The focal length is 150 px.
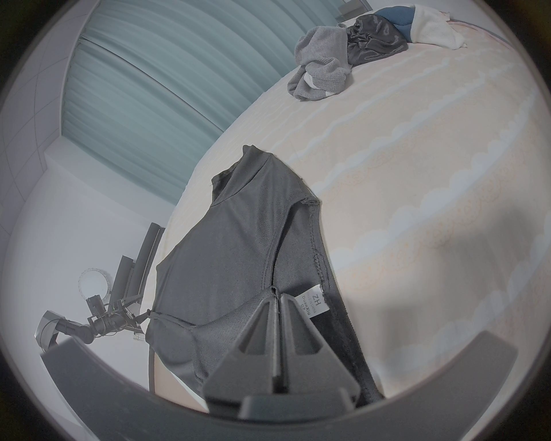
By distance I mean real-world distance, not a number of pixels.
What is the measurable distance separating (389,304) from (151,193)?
2920mm

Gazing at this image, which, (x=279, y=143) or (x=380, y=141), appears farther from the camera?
(x=279, y=143)

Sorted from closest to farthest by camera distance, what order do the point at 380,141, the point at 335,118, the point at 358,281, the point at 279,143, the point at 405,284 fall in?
the point at 405,284
the point at 358,281
the point at 380,141
the point at 335,118
the point at 279,143

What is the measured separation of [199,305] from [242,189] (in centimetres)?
20.1

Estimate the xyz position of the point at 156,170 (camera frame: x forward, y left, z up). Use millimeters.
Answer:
(1711, 1700, 724)

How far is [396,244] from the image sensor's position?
80 mm

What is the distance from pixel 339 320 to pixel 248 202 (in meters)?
0.19

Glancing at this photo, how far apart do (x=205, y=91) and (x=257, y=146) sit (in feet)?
4.52

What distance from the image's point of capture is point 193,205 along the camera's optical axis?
20.49 inches

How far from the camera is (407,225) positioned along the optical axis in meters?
0.08

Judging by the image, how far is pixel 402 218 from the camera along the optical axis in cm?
8.3

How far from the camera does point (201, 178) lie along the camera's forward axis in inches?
26.53

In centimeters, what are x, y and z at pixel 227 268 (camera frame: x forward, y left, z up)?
(18.6, 6.3, -6.3)

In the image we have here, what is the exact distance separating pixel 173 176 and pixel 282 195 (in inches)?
90.90

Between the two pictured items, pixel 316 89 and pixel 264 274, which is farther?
pixel 316 89

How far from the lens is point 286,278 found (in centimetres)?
12.4

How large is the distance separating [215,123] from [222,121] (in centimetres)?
8.9

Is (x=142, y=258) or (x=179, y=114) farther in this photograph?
(x=142, y=258)

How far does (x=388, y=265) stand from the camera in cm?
7.9

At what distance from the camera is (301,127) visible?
0.744 feet

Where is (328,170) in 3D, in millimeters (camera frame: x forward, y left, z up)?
(147, -57, 53)

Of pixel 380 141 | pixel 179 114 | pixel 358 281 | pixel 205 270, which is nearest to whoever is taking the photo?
pixel 358 281

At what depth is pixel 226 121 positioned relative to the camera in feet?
4.16
